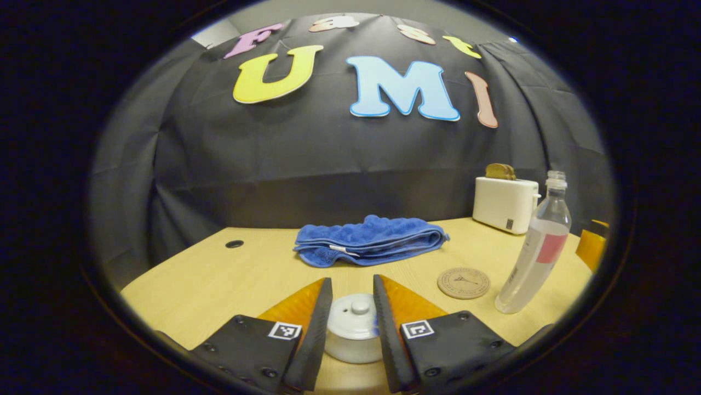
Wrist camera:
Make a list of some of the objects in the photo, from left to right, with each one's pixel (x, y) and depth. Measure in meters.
yellow object: [297, 308], 0.087 m
blue letter: [373, 73], 0.444 m
blue towel: [377, 240], 0.351 m
yellow object: [406, 305], 0.087 m
round cork coaster: [461, 282], 0.211 m

